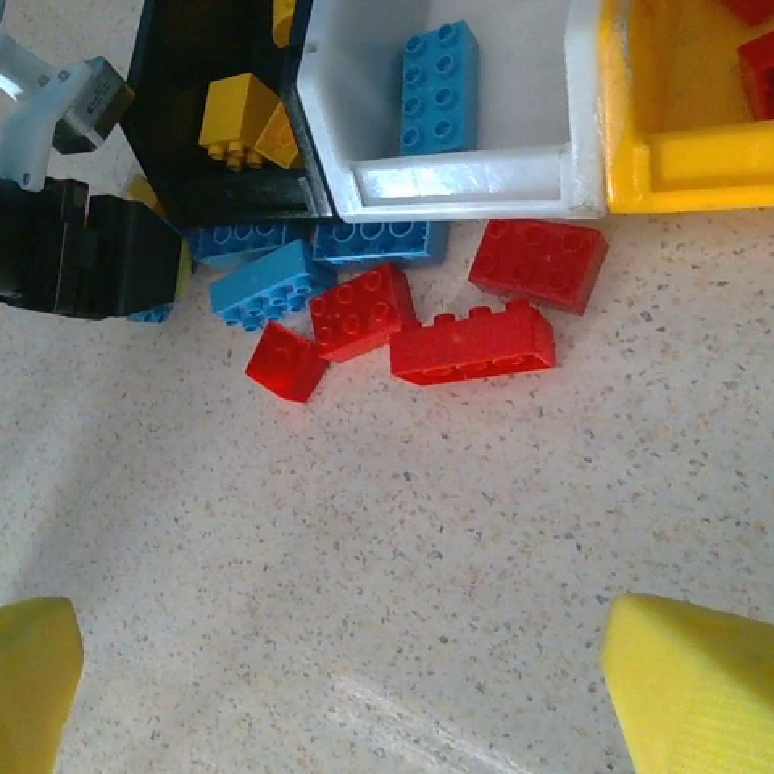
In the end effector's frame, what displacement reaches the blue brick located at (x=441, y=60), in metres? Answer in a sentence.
Seen from the gripper's frame, the fingertips reach the blue brick located at (x=441, y=60) by moving 0.049 metres to the right, 0.082 metres up and 0.263 metres forward.
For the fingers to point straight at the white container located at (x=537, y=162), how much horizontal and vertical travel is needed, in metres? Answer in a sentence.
Aligning the claw with the white container in the end effector's frame takes 0.077 metres to the right and 0.045 metres up.
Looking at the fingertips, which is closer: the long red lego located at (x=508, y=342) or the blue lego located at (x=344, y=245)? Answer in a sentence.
If you compare the long red lego located at (x=508, y=342) and the blue lego located at (x=344, y=245), the one nearest the gripper jaws is the long red lego.
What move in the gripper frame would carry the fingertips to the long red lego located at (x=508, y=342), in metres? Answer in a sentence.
The TCP reaches the long red lego located at (x=508, y=342) after a tool-frame translation of 0.069 metres to the right, 0.020 metres down and 0.165 metres forward.
